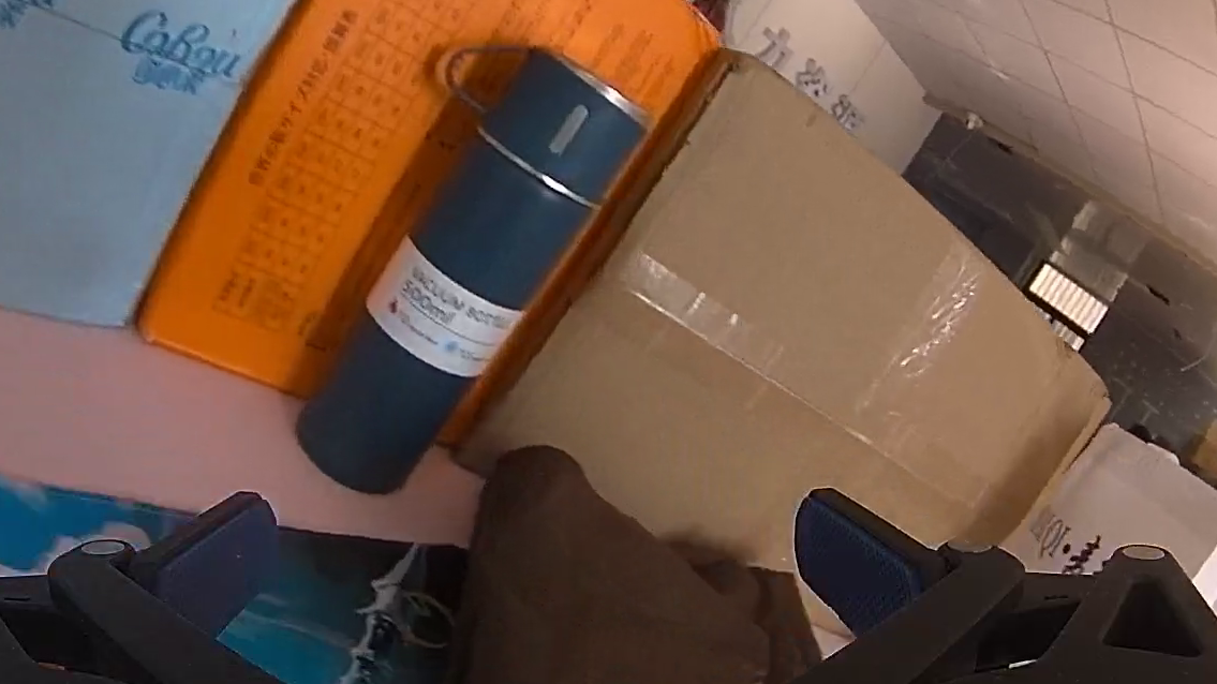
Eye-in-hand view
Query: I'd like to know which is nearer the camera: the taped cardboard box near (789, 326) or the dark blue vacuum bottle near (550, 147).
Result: The dark blue vacuum bottle
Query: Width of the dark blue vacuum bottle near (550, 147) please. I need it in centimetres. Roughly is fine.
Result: ~6 centimetres
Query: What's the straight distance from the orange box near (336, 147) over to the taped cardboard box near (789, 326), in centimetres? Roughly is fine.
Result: ~27 centimetres
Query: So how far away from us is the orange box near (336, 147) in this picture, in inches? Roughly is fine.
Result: ~15 inches
